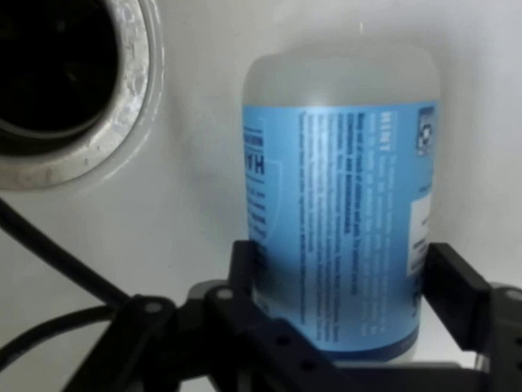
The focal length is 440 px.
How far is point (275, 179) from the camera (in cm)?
14.2
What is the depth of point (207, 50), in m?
0.178
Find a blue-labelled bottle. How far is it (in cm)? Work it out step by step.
Location: (337, 222)
Edge pixels: (245, 198), (430, 204)
Span in pixels = √((430 - 245)² + (204 - 198)²) = 185 px
Physical span ≈ 6.3 cm
Depth = focal length × physical span / span in pixels = 440 × 6.3 / 185 = 15.0 cm
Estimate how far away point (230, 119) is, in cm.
18.9
